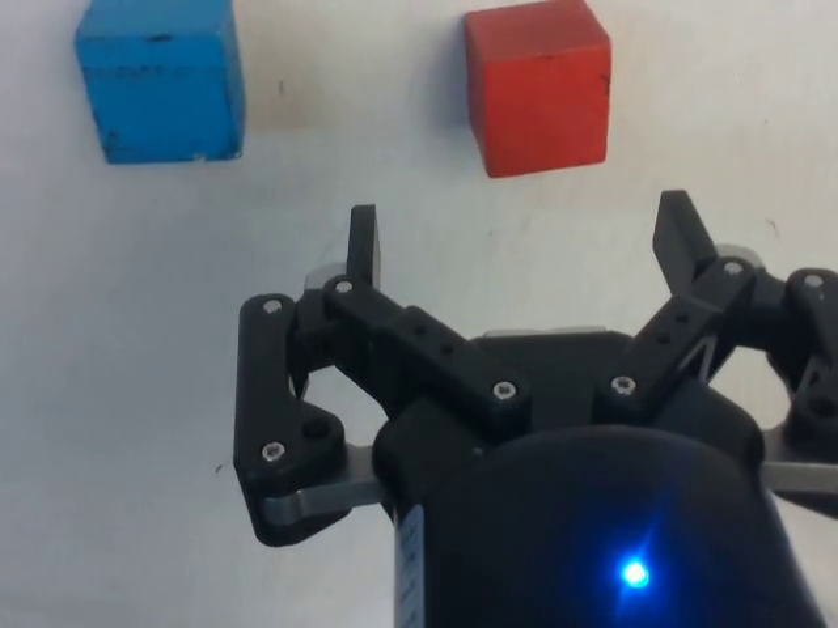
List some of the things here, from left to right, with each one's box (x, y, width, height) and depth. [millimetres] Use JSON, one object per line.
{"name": "blue cube", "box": [76, 0, 169, 164], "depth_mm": 280}
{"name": "red cube", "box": [465, 0, 146, 177], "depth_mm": 291}

